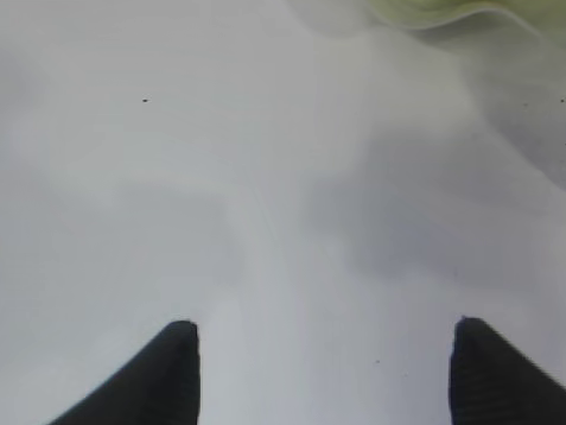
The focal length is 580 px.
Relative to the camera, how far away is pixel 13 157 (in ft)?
0.905

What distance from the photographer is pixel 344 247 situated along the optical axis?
0.258m

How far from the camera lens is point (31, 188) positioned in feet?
0.893

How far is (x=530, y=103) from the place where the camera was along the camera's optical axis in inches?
10.54

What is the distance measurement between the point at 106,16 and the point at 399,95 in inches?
5.77

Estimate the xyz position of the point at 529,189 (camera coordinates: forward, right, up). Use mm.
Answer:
(259, 112, 10)

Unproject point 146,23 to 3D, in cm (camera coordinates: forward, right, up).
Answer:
(28.7, -6.6, 9.2)

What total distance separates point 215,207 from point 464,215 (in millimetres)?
112

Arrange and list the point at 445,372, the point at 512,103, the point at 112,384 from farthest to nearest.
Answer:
the point at 512,103
the point at 445,372
the point at 112,384

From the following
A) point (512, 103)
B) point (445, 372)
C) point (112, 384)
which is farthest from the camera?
point (512, 103)

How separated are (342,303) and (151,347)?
0.514 ft

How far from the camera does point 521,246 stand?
254 millimetres

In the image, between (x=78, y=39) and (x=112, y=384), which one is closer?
(x=112, y=384)

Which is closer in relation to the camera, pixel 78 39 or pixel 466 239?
pixel 466 239

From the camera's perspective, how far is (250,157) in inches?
10.62

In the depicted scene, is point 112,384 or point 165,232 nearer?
point 112,384

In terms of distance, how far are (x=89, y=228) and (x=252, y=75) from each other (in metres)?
0.102

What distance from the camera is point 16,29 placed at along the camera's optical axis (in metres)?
0.290

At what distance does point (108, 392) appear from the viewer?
9.1 cm

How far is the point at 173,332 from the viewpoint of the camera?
112mm

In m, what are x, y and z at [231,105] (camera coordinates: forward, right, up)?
(0.276, -0.024, 0.051)

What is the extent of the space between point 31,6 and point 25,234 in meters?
0.113

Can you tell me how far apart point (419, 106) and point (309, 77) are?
0.177 ft
